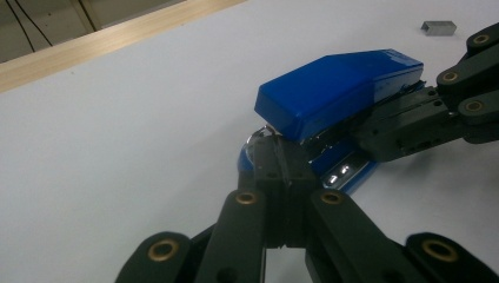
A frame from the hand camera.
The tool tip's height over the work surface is 0.031 meters.
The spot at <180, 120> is 0.000 meters above the work surface.
